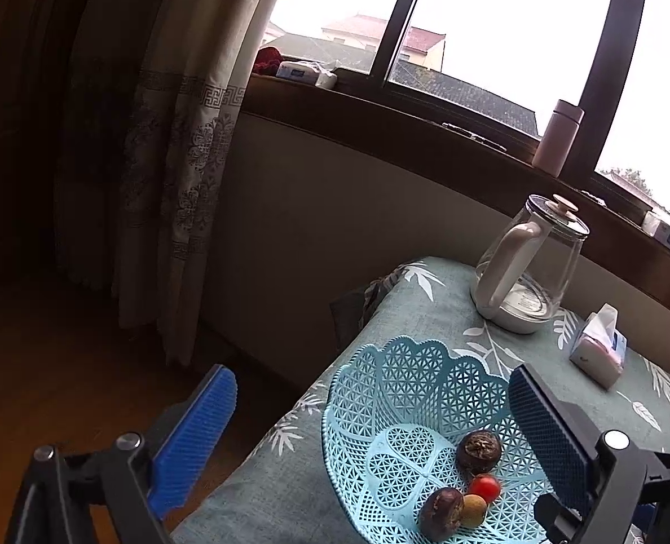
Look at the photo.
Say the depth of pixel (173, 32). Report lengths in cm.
Around 66.0 centimeters

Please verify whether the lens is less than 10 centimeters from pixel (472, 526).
No

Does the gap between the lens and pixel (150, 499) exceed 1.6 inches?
Yes

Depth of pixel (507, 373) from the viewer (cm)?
Around 37.6 centimeters

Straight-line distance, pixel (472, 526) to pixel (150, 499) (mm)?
Around 244 millimeters

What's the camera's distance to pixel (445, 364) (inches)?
Around 11.8 inches

